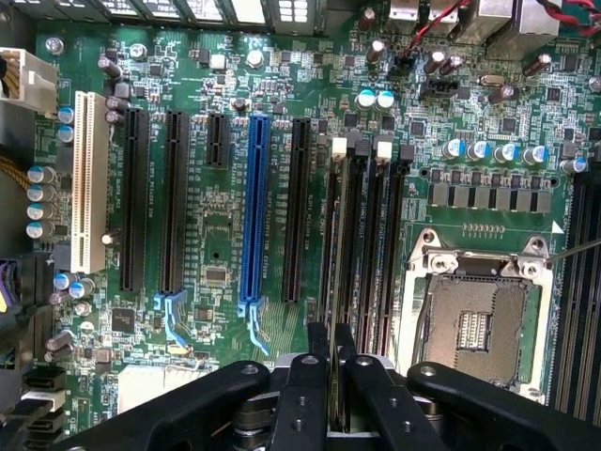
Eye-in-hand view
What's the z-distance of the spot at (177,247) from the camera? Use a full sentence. In this image, the depth of the spot at (177,247) is roughly 18.4cm.
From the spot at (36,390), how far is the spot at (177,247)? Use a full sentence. As the crow flies, the spot at (36,390) to the spot at (177,247) is 10.8cm.
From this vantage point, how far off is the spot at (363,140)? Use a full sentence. The camera is separated from the spot at (363,140) by 18.4cm.
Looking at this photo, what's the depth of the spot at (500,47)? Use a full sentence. Looking through the camera, the spot at (500,47) is about 17.3cm away.
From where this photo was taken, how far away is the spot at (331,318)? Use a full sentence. Measured from the camera, the spot at (331,318) is 18.7cm away.
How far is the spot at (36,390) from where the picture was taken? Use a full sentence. In camera coordinates, the spot at (36,390) has a depth of 19.1cm.
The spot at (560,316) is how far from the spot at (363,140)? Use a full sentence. From the spot at (363,140) to the spot at (560,316) it is 13.7cm.
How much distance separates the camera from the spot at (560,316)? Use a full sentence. In this image, the depth of the spot at (560,316) is roughly 19.0cm.
